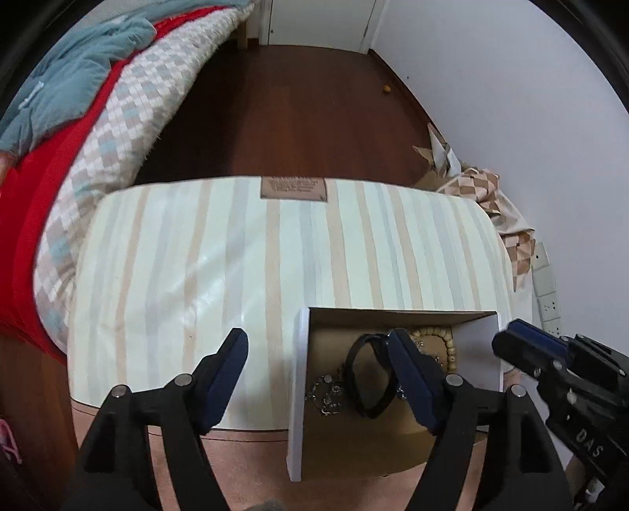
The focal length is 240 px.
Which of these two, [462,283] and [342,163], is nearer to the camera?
[462,283]

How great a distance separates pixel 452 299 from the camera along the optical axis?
0.24 meters

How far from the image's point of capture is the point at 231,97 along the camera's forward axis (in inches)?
37.28

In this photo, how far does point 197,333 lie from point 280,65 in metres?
1.68

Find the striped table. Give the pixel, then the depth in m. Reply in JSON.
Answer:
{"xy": [236, 256], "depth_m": 0.219}

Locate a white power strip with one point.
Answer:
(547, 283)

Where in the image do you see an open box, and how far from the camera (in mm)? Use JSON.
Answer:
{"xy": [298, 377], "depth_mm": 130}

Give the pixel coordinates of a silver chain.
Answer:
(326, 393)

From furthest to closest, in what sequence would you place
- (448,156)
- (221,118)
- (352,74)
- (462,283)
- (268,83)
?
1. (352,74)
2. (268,83)
3. (221,118)
4. (448,156)
5. (462,283)

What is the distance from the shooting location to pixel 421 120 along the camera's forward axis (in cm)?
109.4

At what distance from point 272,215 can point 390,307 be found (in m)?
0.15

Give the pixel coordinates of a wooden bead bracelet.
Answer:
(447, 341)

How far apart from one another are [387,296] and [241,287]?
14.0cm

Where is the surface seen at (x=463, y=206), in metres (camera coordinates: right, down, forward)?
(0.213, -0.088, 0.297)

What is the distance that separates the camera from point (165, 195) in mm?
228

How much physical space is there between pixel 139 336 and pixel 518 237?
88.8cm

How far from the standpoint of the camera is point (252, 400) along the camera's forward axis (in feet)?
0.58

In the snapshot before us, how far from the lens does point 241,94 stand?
96.4 cm

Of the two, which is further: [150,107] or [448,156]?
[448,156]

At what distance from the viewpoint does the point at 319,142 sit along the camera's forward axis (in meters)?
0.90

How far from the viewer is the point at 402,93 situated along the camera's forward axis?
46.74 inches

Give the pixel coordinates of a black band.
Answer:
(368,377)

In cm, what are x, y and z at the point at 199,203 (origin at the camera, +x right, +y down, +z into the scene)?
(-12.6, -6.9, 23.1)
